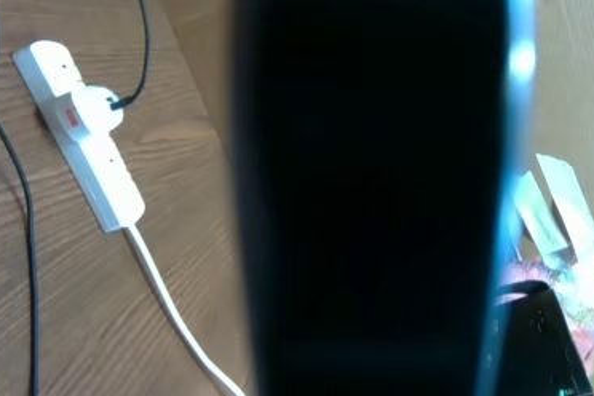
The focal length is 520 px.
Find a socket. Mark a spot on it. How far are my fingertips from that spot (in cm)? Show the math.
Where the fingertips would meet: pixel (358, 382), depth ~ 9.5 cm
Socket: pixel (63, 95), depth ~ 50.6 cm
Forward = object depth - fingertip depth = 50.6 - 9.5 = 41.1 cm
Right of the fingertips ~ -29.4 cm
Down from the fingertips ~ -13.6 cm
Distance = sqrt(forward**2 + right**2 + down**2) = sqrt(41.1**2 + (-29.4)**2 + (-13.6)**2) = 52.3 cm
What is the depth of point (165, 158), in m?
0.734
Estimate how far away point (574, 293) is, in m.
0.994
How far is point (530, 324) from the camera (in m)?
0.271
